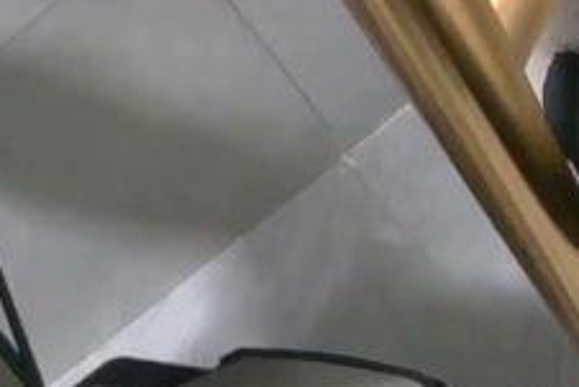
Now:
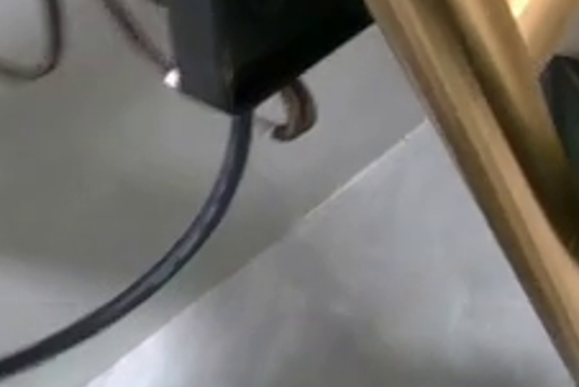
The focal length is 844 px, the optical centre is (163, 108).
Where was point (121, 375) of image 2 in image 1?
[173, 306]
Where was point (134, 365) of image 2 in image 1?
[185, 296]
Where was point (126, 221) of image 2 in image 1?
[178, 154]
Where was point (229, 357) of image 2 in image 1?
[277, 287]
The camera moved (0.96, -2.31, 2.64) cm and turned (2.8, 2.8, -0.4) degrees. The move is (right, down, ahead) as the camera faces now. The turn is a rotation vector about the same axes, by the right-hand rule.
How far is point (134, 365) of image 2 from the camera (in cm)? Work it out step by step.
Same point in image 1: (185, 296)
Lens distortion: small
Without the rotation = (185, 296) rotated by (-2.8, -2.8, 0.4) degrees = (142, 340)
Shift in y = 340 - 365 = -25 px
Pixels from centre = 340 - 108 = 232 px
Depth = (focal length * move down - pixels from centre * move ahead) / shift = (844 * (-2.31) - 232 * 2.64) / (-25) = (-1949.64 - 612.48) / (-25) = -2562.12 / (-25) = 102.5 cm
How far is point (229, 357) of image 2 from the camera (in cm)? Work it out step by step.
Same point in image 1: (277, 287)
Lens distortion: small
Without the rotation = (277, 287) rotated by (-2.8, -2.8, 0.4) degrees = (235, 330)
Shift in y = 330 - 357 = -27 px
Pixels from centre = 330 - 108 = 222 px
Depth = (focal length * move down - pixels from centre * move ahead) / shift = (844 * (-2.31) - 222 * 2.64) / (-27) = (-1949.64 - 586.08) / (-27) = -2535.72 / (-27) = 93.9 cm
